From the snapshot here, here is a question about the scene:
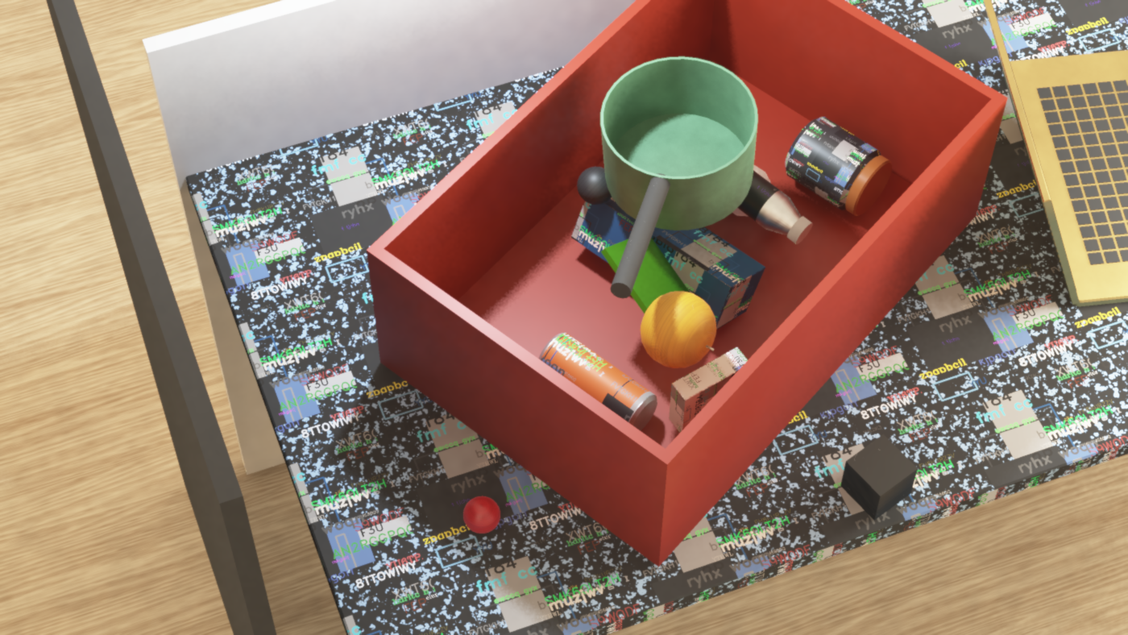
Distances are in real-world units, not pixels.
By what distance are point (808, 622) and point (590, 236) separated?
2.754 ft

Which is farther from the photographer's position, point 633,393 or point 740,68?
point 740,68

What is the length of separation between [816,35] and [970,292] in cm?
34.4

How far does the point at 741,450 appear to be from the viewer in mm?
2370

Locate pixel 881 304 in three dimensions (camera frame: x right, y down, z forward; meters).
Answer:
(0.357, -0.015, 2.497)

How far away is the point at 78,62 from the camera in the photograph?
2084 mm

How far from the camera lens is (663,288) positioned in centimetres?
244.5

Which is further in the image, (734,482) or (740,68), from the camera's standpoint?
(740,68)

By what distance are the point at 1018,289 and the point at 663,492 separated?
1.888 feet

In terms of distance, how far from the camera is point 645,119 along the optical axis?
251.8 centimetres

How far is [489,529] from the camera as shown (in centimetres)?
236.5

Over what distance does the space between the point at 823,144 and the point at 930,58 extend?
0.17m

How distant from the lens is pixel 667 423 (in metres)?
2.46

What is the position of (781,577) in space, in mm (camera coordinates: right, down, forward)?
(309, 368, 3154)

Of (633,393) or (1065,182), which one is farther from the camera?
(1065,182)

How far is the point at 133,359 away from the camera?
10.995 ft

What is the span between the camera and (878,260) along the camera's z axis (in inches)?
93.84
